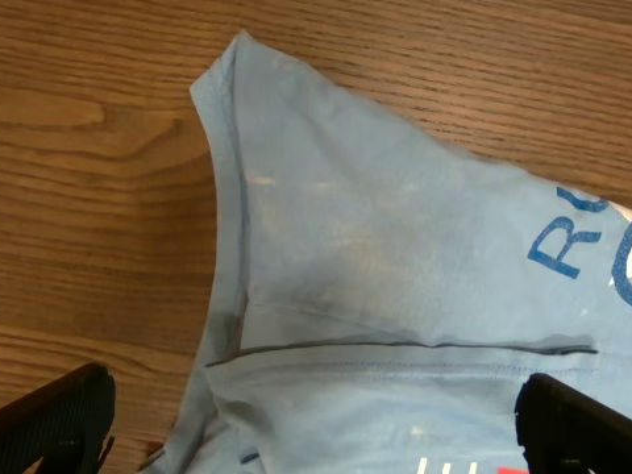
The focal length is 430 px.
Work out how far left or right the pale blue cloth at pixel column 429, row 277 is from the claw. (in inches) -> right: 2.2 in
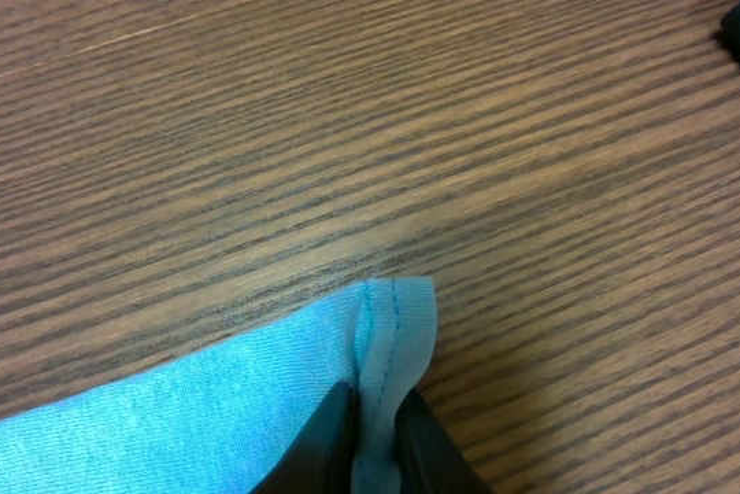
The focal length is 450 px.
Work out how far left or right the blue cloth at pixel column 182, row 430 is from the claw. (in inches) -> left: 1.6 in
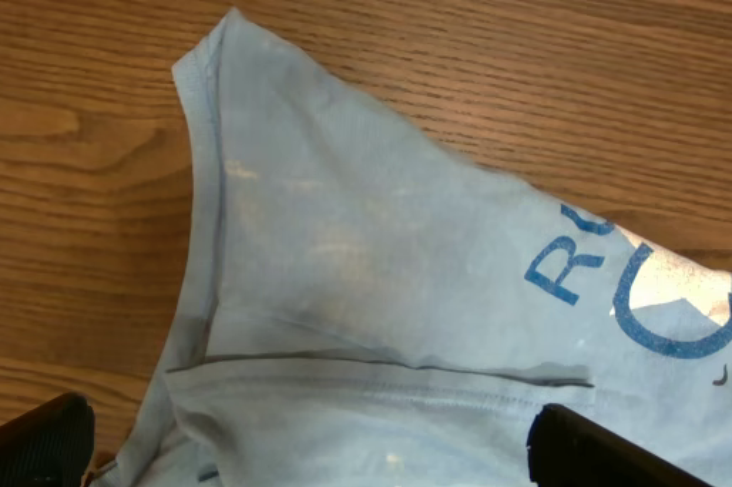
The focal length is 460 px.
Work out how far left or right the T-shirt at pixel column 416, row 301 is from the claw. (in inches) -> right: 1.9 in
